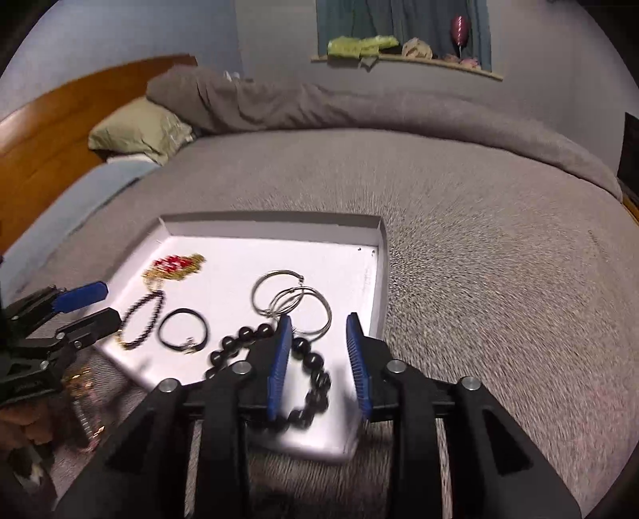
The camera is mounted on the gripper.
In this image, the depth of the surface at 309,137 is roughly 592 millimetres.
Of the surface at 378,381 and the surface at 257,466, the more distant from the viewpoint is the surface at 257,466.
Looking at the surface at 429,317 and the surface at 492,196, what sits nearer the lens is the surface at 429,317.
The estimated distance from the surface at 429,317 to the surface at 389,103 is 638 millimetres.
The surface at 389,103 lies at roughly 565 millimetres from the camera.
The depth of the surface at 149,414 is 51 millimetres.
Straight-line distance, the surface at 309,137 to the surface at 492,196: 472 millimetres.
